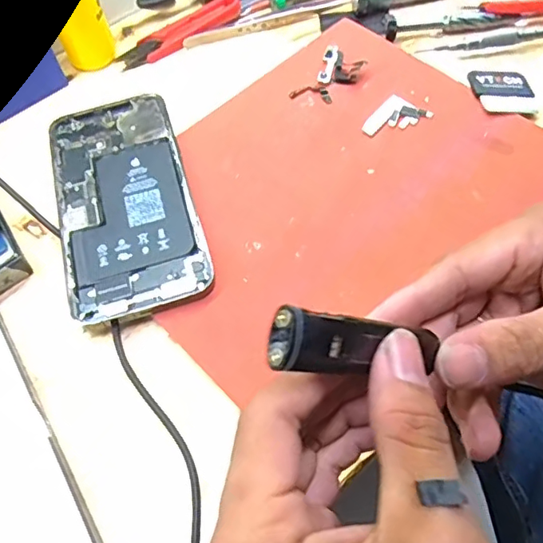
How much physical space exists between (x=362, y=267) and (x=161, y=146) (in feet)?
0.480

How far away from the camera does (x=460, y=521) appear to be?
13.3cm

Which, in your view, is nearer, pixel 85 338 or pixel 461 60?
pixel 85 338

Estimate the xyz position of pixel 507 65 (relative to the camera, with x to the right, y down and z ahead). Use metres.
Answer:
(0.158, -0.139, 0.367)

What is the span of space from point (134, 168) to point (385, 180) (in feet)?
0.492

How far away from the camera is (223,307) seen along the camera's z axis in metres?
0.283

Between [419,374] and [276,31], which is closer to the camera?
[419,374]

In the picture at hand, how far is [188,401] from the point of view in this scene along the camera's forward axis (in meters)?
0.265

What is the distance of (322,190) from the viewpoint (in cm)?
31.8

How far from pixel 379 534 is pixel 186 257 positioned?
0.619 feet

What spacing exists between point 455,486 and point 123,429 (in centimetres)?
17.0

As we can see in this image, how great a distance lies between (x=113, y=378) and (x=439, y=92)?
0.263 metres

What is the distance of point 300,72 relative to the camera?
369 mm

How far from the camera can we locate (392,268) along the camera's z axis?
291mm

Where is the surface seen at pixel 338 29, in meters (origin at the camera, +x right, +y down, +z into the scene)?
(0.048, -0.173, 0.390)

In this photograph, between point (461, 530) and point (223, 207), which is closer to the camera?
point (461, 530)

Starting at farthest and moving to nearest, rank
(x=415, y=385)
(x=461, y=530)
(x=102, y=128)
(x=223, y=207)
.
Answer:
1. (x=102, y=128)
2. (x=223, y=207)
3. (x=415, y=385)
4. (x=461, y=530)

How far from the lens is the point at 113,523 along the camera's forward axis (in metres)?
0.242

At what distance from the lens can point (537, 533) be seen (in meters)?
0.397

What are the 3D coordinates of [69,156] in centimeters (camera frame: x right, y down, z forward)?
(-12.6, -7.1, 34.0)

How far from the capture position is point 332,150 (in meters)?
0.334

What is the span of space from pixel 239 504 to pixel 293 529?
0.049 ft

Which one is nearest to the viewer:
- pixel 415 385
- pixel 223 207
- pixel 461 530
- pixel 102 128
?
pixel 461 530
